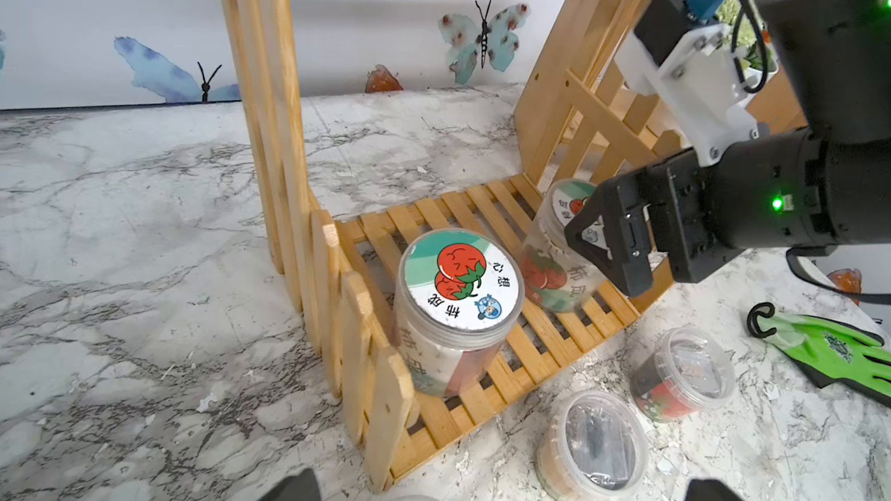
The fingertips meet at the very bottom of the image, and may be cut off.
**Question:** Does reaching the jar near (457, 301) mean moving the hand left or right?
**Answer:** Left

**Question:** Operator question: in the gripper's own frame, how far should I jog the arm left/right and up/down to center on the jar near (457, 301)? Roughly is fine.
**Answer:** 3 centimetres left / 4 centimetres down

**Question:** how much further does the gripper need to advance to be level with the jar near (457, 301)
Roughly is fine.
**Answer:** Approximately 14 centimetres

